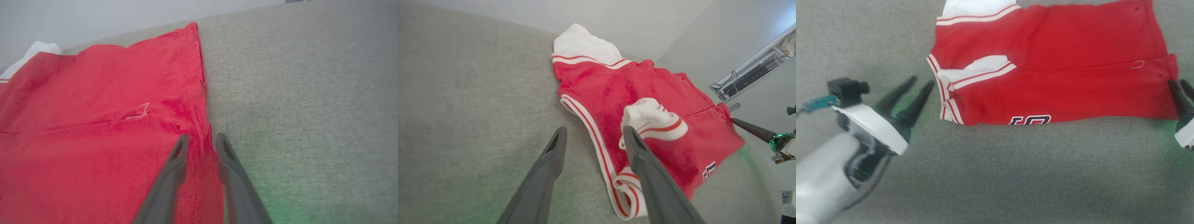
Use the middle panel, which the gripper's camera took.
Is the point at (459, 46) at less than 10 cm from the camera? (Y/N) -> N.
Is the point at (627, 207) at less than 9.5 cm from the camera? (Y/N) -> N.
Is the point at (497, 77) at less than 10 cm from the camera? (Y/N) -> N.
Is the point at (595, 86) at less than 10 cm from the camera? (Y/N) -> N.
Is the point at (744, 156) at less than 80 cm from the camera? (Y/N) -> Y.
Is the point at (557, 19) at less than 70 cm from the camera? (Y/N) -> Y.
